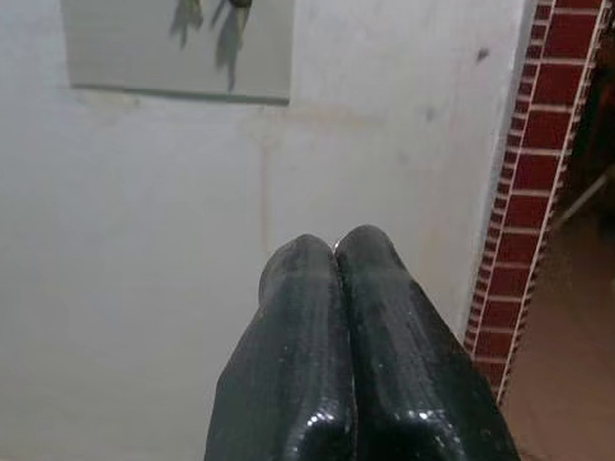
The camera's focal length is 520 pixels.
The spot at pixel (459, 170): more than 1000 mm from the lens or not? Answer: No.
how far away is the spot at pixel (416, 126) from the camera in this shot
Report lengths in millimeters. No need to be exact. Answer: 666 mm.
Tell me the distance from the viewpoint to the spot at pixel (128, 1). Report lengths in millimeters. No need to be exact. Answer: 637 mm.
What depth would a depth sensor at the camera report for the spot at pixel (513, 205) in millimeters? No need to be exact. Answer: 663 mm.
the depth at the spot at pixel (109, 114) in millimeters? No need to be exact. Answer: 710 mm.
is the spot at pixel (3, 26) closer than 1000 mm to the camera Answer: Yes.
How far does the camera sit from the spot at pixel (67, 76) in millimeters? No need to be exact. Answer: 696 mm.
